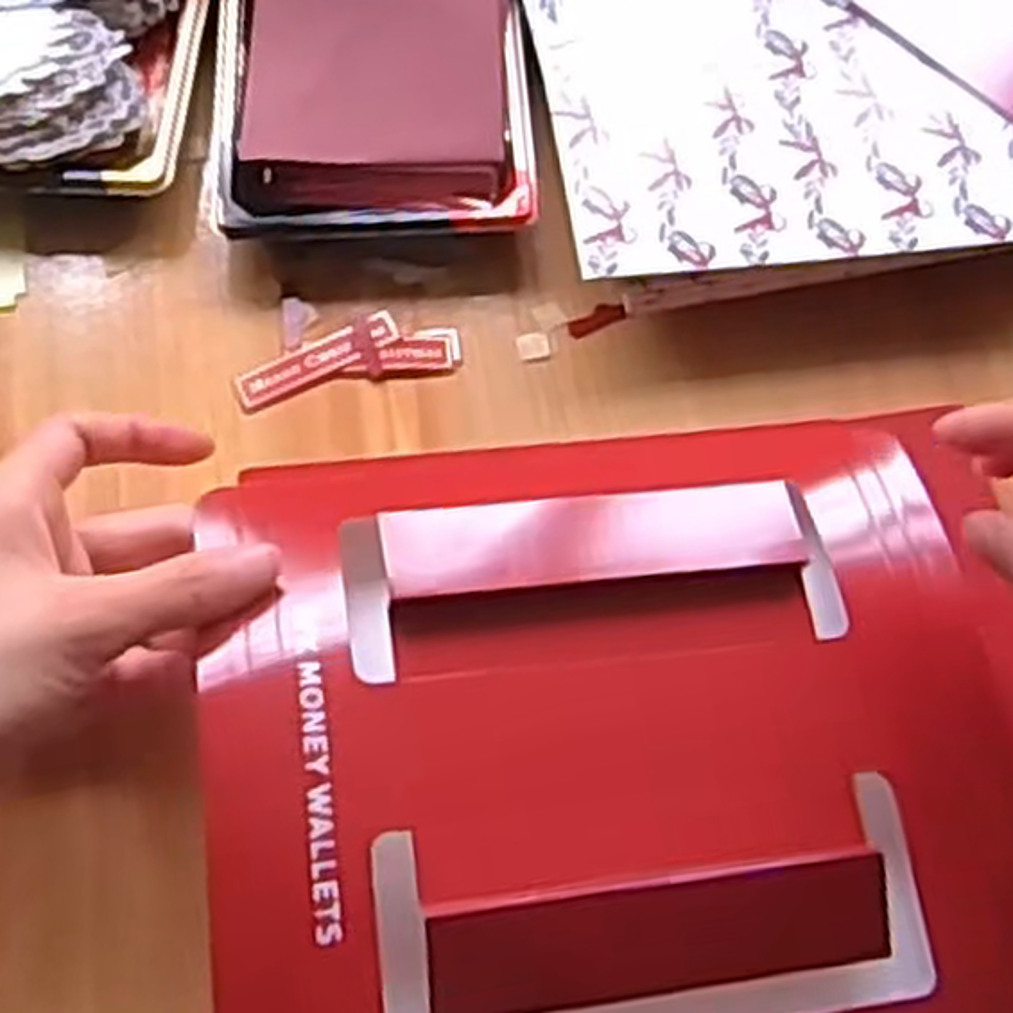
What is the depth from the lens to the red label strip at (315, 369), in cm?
47.3
